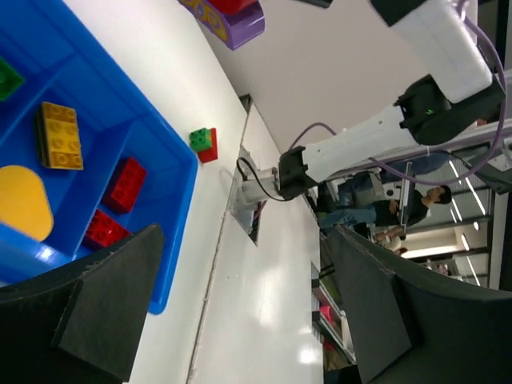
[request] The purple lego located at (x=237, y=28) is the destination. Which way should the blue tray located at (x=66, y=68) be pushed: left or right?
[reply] right
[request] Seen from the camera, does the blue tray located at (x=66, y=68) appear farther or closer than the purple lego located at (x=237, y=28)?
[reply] farther
